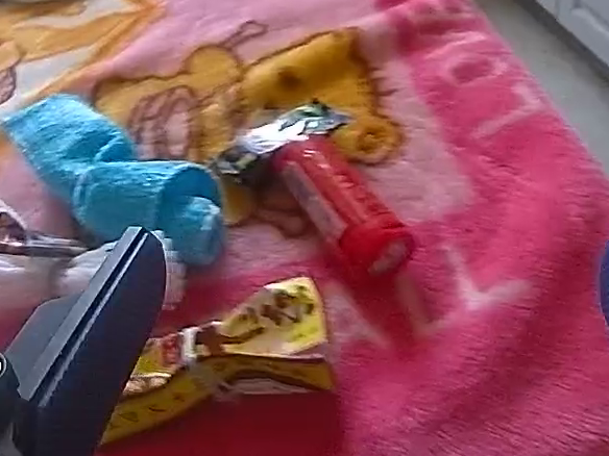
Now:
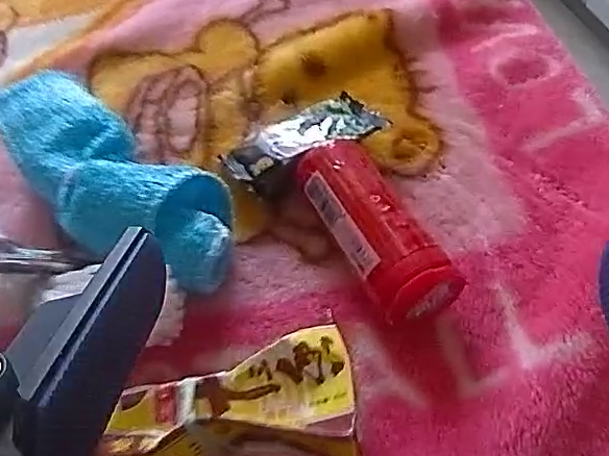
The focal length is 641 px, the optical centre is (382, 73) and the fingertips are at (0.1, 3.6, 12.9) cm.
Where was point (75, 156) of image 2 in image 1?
[87, 161]
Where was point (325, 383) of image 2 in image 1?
[301, 322]
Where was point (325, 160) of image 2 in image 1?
[299, 151]
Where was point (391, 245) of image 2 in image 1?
[354, 213]
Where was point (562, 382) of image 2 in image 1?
[503, 319]
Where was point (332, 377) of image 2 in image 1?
[306, 316]
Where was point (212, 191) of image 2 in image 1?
[205, 181]
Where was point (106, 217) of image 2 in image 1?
[116, 206]
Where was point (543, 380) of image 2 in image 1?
[487, 318]
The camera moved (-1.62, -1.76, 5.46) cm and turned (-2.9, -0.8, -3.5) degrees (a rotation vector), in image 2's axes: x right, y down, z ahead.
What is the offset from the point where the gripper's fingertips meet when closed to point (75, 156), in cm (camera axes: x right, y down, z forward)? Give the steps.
In image 1: (87, 161)
Lens distortion: significant, but it mostly cancels in the depth
Without the rotation = (87, 161) rotated by (2.9, 0.8, 3.5) degrees = (95, 110)
Parallax in y = 110 - 156 = -46 px
Pixels from centre = 110 - 73 = 37 px
Depth = (focal length · move down - pixels from centre · move ahead) / parallax = (641 · (-1.76) - 37 · 5.46) / (-46) = (-1128.16 - 202.02) / (-46) = -1330.18 / (-46) = 28.9 cm
Right of the camera ≈ -15.2 cm
Down from the camera ≈ 4.1 cm
From the fingertips = (right, down, depth) - fingertips = (-15.2, 4.1, 28.9) - (0.1, 3.6, 12.9) = (-15.3, 0.5, 16.0) cm
Between the fingers? no
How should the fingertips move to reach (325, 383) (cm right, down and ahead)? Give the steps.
In image 1: (301, 322)
Lens distortion: too large to triangulate
Depth by eye ≈ 19.6 cm
Right of the camera ≈ -1.9 cm
Down from the camera ≈ 10.4 cm
From the fingertips = (right, down, depth) - fingertips = (-1.9, 10.4, 19.6) - (0.1, 3.6, 12.9) = (-2.0, 6.8, 6.7) cm
Between the fingers? no
